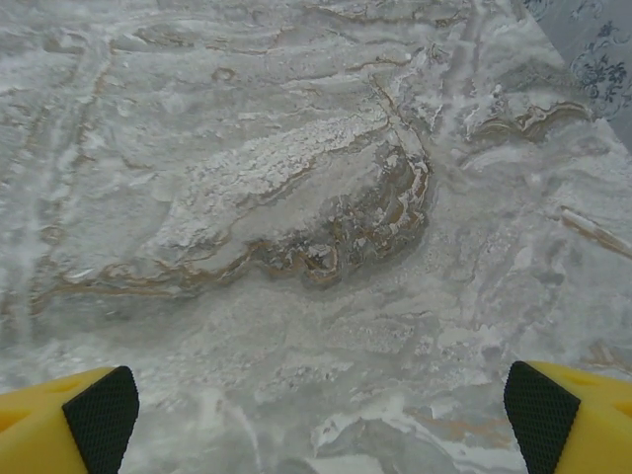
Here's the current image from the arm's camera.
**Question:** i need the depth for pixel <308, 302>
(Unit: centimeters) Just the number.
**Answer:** 19.4

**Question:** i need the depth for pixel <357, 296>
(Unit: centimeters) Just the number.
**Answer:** 19.7

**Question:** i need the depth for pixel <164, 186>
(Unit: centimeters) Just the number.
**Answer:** 21.3

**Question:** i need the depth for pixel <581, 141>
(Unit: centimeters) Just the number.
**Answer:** 24.4

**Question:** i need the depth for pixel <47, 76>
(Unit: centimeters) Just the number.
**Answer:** 23.6

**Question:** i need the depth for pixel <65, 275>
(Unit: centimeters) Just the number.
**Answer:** 19.0

